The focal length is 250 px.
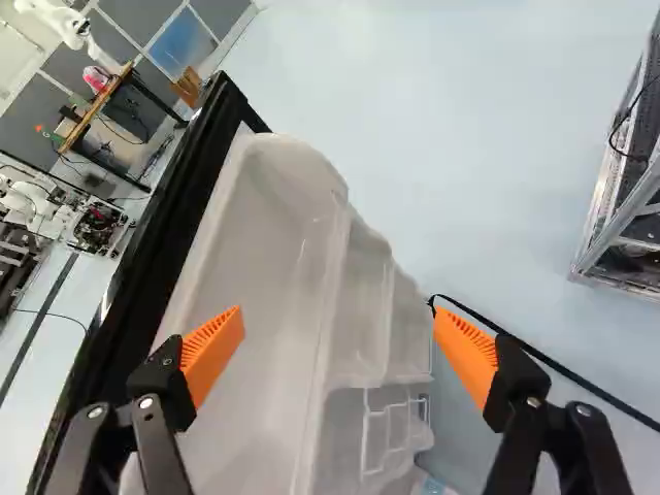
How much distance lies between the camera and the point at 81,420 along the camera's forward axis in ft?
0.303

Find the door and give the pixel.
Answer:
(269, 269)

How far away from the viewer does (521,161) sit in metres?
0.921

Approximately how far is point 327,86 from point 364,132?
2.363 feet

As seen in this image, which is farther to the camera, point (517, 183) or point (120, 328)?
point (517, 183)

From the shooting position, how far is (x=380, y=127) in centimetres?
136.8

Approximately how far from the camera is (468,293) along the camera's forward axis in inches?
31.51

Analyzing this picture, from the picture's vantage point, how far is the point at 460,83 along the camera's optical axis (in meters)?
1.224

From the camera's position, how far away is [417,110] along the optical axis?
4.219ft

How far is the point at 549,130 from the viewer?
92.0 cm

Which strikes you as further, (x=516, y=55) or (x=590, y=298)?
(x=516, y=55)

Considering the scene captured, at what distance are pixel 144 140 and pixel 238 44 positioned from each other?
1.849m

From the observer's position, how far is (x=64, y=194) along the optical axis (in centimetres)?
218.6

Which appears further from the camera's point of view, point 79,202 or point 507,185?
point 79,202

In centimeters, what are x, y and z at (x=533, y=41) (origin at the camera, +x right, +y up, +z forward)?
(91.0, 101.7, 112.0)

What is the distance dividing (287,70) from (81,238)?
2.447 m

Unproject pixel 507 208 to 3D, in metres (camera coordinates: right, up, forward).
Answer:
(0.594, 0.172, 0.871)

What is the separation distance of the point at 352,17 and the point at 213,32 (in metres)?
2.269
